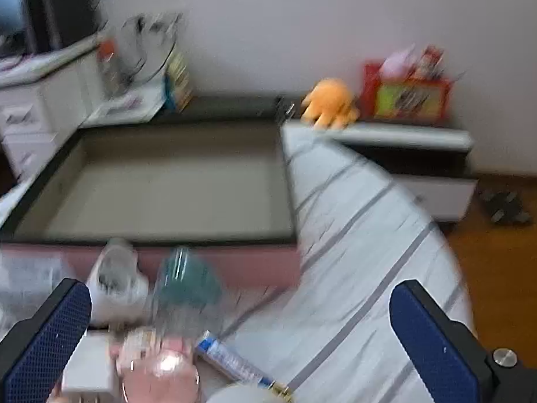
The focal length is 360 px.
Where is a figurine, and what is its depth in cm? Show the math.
Position in the image: (330, 104)
Opposite edges: (330, 78), (330, 126)
Span in pixels = 126 − 78 = 48 px
Physical span ≈ 16.8 cm
Distance from the camera = focal length × physical span ÷ span in pixels = 360 × 16.8 ÷ 48 = 126.0 cm
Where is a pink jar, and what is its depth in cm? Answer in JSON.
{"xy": [162, 382], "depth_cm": 18.1}
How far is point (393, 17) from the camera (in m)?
1.222
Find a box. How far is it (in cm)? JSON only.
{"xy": [207, 186], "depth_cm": 41.8}
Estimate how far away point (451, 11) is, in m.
1.145
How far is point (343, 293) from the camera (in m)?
0.279
